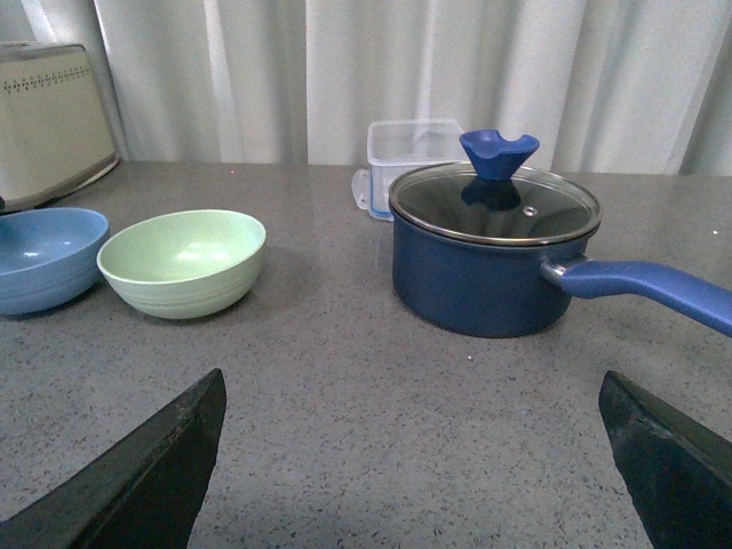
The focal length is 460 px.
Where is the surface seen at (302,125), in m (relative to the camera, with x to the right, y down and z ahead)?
(-0.103, -0.249, 0.731)

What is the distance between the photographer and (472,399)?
0.300 meters

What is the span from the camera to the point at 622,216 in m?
0.569

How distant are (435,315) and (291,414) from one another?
138 mm

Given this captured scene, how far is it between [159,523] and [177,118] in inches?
30.63

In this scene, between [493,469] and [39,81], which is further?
[39,81]

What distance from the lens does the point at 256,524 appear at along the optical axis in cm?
22.9

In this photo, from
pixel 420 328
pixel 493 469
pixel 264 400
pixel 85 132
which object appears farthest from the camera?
pixel 85 132

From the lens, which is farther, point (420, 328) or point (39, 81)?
point (39, 81)

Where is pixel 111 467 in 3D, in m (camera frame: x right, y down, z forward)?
(-0.039, 0.029, 0.069)

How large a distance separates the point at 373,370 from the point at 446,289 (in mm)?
81

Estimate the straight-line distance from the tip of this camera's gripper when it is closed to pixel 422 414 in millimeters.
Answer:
200

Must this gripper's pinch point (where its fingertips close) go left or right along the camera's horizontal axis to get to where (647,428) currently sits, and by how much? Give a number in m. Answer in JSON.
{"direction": "right", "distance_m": 0.045}

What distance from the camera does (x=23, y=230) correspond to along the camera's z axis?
1.435 ft

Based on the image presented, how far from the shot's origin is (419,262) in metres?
0.349

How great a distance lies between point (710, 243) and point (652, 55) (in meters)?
0.296

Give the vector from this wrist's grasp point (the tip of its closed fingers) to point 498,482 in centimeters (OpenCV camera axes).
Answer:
(6.4, 8.8, 14.6)

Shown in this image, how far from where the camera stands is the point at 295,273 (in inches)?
17.42

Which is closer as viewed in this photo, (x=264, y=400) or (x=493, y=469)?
(x=493, y=469)

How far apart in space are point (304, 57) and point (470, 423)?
592 millimetres

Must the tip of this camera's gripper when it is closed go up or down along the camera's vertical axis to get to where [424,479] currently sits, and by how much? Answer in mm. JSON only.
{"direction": "down", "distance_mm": 87}

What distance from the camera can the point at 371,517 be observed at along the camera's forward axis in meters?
0.230

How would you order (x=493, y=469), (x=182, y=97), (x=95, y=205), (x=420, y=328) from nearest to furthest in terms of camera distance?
(x=493, y=469), (x=420, y=328), (x=95, y=205), (x=182, y=97)

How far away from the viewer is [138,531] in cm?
6.9

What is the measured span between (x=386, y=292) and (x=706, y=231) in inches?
16.00

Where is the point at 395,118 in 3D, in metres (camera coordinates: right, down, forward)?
(0.045, -0.254, 0.714)

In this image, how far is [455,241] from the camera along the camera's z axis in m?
0.312
